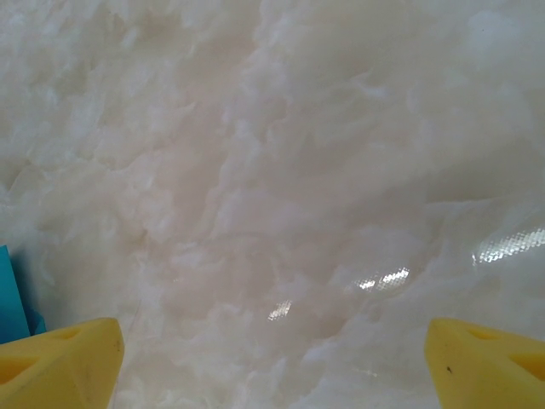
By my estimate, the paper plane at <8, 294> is 208 mm from the camera.
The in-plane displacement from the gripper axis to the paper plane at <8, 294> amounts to 166 mm left and 67 mm down.
